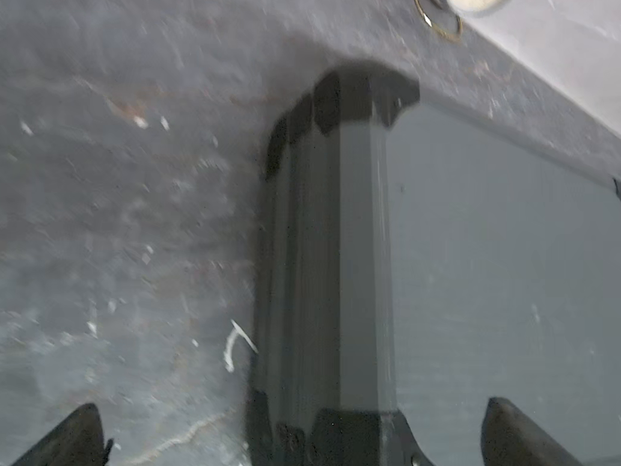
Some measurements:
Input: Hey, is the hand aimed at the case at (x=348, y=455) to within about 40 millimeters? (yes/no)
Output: No.
